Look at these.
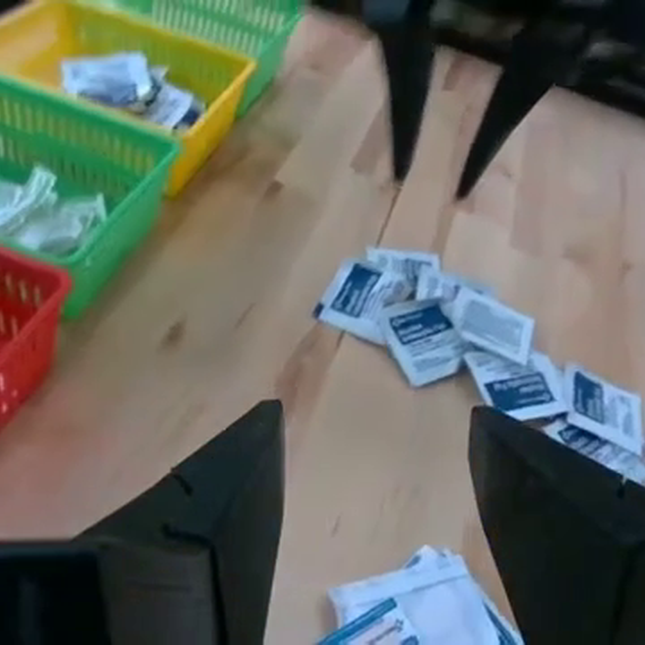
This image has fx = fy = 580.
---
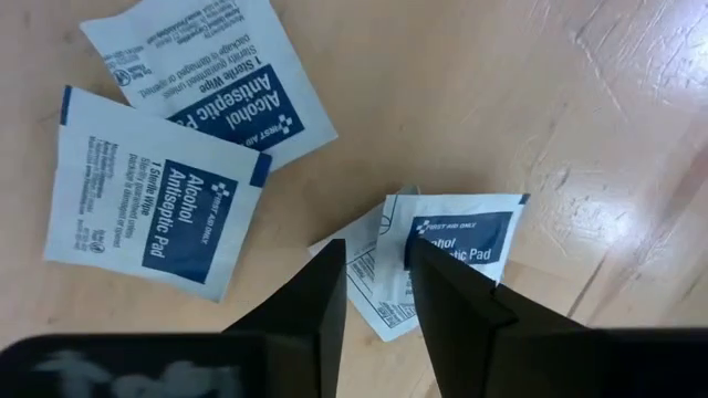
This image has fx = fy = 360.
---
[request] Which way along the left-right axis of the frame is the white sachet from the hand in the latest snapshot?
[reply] left
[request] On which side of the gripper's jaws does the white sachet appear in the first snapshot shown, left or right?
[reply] right
